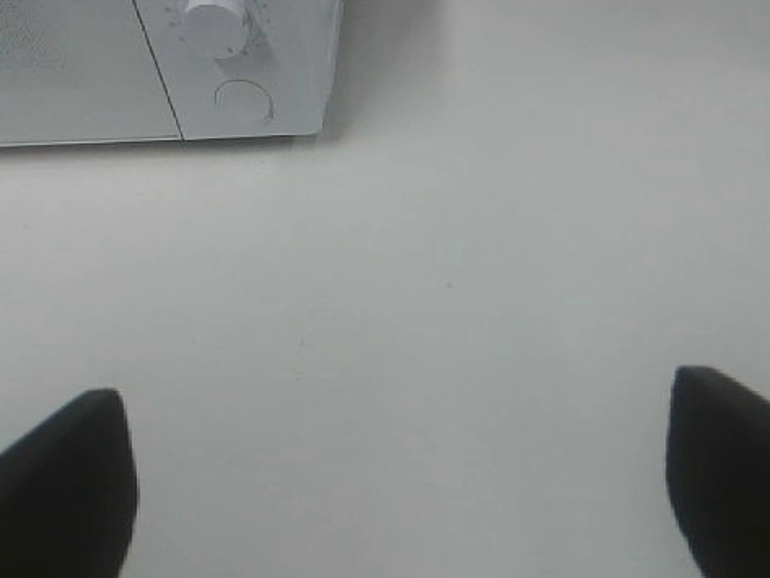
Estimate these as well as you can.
Query: What's the left-right and up-down distance between where the gripper is pointing and the microwave at column 52, row 0?
a: 7.0 in to the right; 1.0 in up
b: 7.0 in to the right; 1.0 in down
c: 7.0 in to the left; 1.0 in down
d: 7.0 in to the left; 1.0 in up
Result: d
Query: Distance from the jaw tips to the microwave at column 52, row 0 along the approach axis?
a: 5.7 in
b: 3.5 in
c: 14.9 in
d: 9.2 in
Result: c
